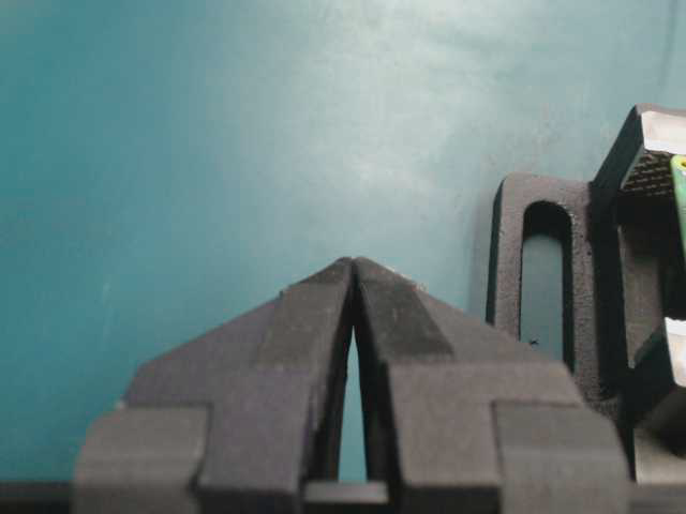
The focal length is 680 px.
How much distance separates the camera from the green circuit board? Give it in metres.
approx. 0.196 m

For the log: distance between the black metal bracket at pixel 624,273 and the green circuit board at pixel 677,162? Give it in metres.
approx. 0.036 m

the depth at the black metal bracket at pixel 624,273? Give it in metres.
approx. 0.205 m

